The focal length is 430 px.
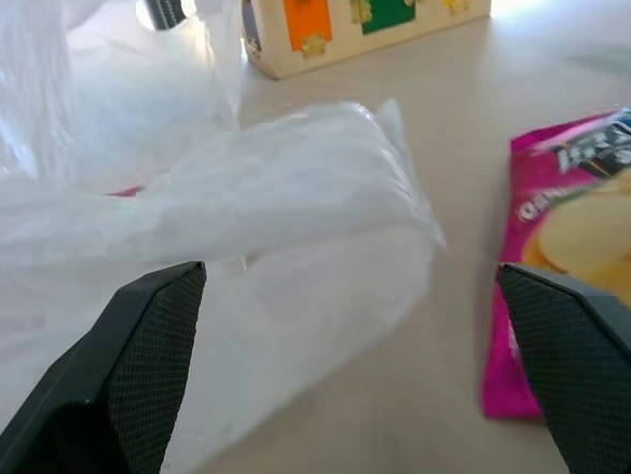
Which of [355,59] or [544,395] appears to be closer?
[544,395]

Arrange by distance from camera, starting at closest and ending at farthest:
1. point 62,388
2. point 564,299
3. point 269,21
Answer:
point 62,388
point 564,299
point 269,21

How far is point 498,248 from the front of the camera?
205 millimetres

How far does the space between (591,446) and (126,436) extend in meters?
0.073

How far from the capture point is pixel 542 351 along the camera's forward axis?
0.084 meters

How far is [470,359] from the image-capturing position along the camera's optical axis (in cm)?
16.1

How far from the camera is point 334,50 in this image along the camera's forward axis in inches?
18.33

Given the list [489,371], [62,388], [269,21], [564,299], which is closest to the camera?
[62,388]

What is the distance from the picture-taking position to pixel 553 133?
226mm

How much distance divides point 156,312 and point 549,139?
220 mm

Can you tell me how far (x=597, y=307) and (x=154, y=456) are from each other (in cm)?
7.9

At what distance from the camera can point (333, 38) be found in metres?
0.459

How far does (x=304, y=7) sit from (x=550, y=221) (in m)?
0.357

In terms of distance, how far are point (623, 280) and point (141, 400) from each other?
0.156 m

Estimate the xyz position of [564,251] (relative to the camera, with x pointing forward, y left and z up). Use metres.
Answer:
(0.160, -0.094, -0.005)

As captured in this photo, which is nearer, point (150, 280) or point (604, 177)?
point (150, 280)

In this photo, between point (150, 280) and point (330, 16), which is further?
point (330, 16)

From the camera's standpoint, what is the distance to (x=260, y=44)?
0.450 metres

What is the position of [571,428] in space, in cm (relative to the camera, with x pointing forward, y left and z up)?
(7.4, -4.5, -3.4)

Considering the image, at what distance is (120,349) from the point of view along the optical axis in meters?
0.061

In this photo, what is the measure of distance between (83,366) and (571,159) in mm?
212

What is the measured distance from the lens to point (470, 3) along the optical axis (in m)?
0.496

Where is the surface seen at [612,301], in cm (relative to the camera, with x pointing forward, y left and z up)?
(7.4, -5.2, -1.1)
